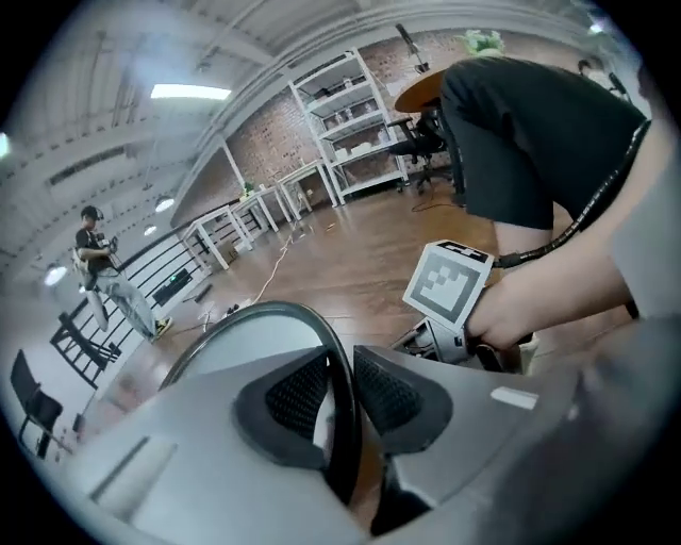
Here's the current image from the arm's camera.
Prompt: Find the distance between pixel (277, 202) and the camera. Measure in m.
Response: It's about 3.263 meters away.

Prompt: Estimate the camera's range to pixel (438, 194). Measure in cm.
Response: I'd estimate 120.7 centimeters.

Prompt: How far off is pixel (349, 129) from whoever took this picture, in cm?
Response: 185.4 centimeters from the camera.

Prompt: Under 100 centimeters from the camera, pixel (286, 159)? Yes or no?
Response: No.

